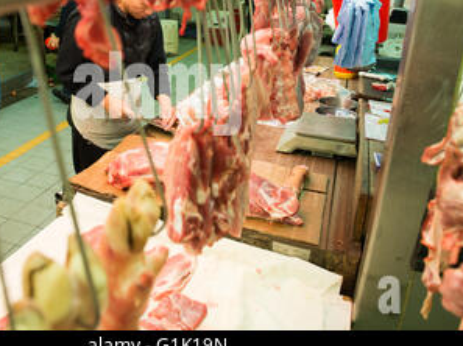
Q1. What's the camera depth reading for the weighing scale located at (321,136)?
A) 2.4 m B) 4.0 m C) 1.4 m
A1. A) 2.4 m

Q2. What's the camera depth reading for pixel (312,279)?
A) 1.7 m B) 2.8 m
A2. A) 1.7 m

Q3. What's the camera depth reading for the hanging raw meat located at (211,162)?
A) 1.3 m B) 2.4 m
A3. A) 1.3 m

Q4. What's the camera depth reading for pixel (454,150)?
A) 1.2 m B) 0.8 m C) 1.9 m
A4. A) 1.2 m

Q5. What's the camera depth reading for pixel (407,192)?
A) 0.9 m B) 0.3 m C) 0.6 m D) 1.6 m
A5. D) 1.6 m

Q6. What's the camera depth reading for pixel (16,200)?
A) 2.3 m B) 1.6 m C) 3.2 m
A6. C) 3.2 m

